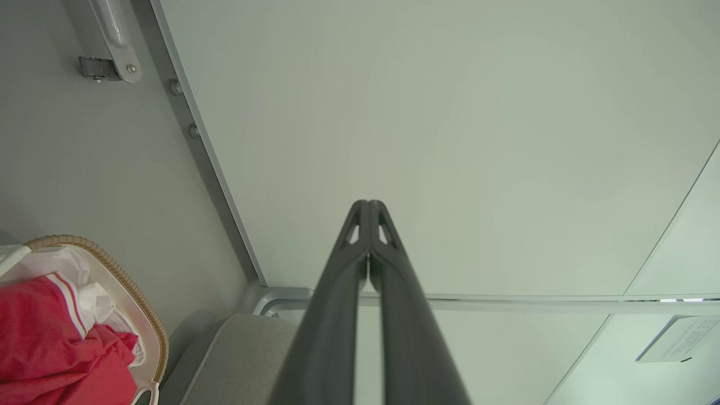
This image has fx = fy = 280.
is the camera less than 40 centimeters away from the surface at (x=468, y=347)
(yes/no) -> no
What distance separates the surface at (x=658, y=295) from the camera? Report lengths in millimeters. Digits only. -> 738
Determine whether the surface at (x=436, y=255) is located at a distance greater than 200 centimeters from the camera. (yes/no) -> no
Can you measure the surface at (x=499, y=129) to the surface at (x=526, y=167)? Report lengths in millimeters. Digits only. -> 114
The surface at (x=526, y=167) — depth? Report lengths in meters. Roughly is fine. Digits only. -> 0.59
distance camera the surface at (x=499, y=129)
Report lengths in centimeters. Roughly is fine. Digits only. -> 56
